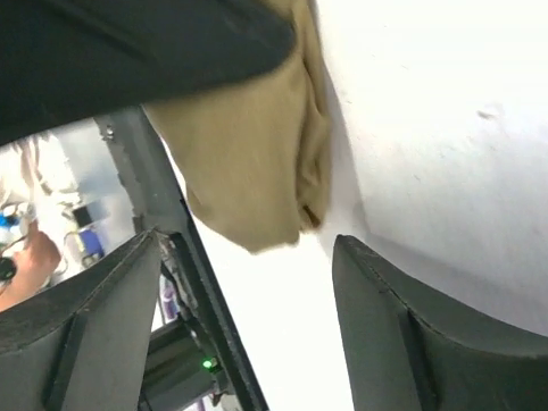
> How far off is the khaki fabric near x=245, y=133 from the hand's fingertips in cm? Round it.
4 centimeters, roughly.
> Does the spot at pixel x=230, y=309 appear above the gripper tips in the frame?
No.
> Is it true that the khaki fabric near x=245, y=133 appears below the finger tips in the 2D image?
No.
